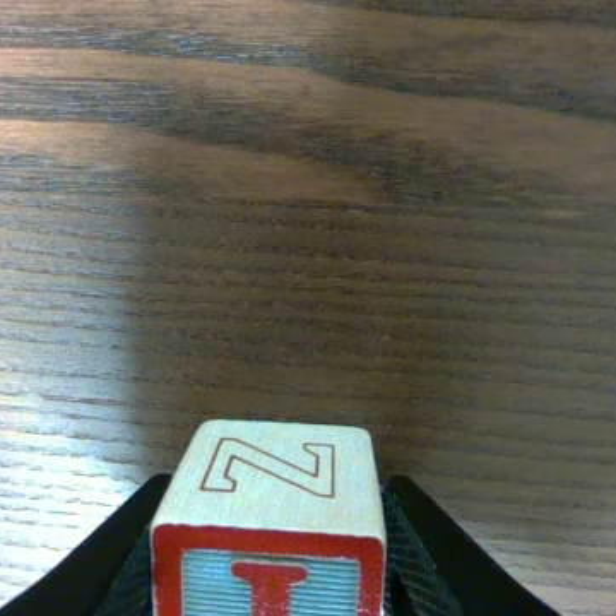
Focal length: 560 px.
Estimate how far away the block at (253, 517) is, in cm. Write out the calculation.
Physical span ≈ 2.9 cm
Edges: (154, 517), (382, 517)
Apparent span = 382 − 154 = 228 px
Depth = focal length × physical span ÷ apparent span = 560 × 2.9 ÷ 228 = 7.1 cm
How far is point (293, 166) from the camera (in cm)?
8.8
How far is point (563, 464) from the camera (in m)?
0.10
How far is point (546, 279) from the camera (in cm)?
8.8
